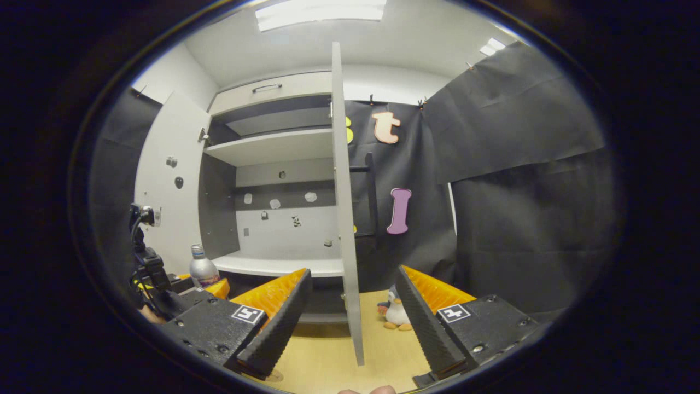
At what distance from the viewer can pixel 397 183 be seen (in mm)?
966

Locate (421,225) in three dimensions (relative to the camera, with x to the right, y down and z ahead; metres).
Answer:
(0.417, 0.164, 0.971)

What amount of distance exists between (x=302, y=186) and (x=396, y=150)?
611 millimetres

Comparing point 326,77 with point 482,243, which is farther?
point 482,243

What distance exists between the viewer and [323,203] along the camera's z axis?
740 mm

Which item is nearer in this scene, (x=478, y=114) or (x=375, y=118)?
(x=478, y=114)

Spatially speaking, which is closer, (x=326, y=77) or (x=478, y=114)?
(x=326, y=77)

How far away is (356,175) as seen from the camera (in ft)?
3.118

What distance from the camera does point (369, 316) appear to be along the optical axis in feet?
1.822

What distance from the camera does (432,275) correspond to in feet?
3.140

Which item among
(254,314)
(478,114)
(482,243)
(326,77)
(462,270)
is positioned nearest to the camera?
(254,314)

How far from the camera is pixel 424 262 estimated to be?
3.163 ft

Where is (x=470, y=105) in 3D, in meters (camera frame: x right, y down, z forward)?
(0.598, -0.541, 0.603)

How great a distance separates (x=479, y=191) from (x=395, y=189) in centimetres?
46.2

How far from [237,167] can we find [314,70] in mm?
588

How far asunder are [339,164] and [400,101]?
1.256 metres

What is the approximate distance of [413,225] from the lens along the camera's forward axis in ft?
3.180

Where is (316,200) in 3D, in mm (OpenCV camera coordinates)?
(-149, -1, 737)

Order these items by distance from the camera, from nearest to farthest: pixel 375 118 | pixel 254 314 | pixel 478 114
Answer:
pixel 254 314 → pixel 478 114 → pixel 375 118

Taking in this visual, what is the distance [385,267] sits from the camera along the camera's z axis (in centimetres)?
95.5

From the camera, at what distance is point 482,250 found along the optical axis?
662 mm

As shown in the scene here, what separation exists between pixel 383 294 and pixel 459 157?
89.1 cm

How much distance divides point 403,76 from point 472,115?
1090 mm
